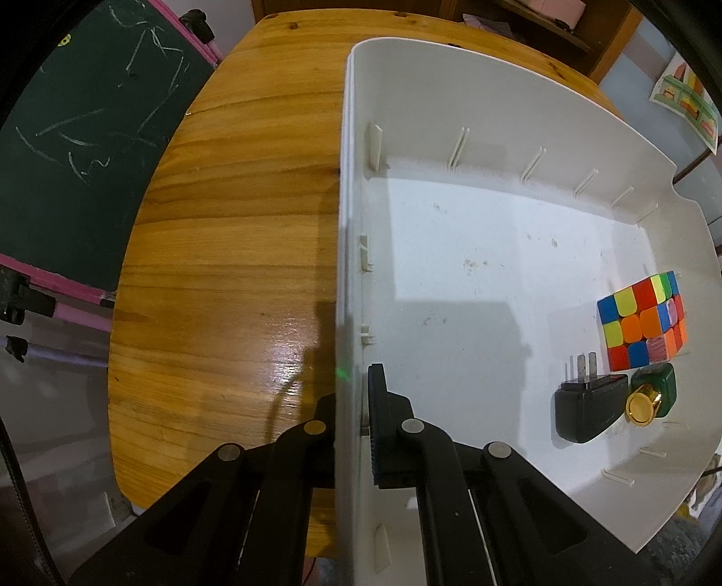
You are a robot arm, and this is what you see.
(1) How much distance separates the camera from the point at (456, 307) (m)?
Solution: 0.143 metres.
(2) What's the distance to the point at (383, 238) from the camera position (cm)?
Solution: 15.0 centimetres.
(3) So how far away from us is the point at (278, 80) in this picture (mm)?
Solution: 191 millimetres.
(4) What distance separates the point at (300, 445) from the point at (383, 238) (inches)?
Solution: 4.5 inches.
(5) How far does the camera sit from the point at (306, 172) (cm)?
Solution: 16.2 centimetres.
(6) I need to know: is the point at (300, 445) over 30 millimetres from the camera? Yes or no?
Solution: Yes.
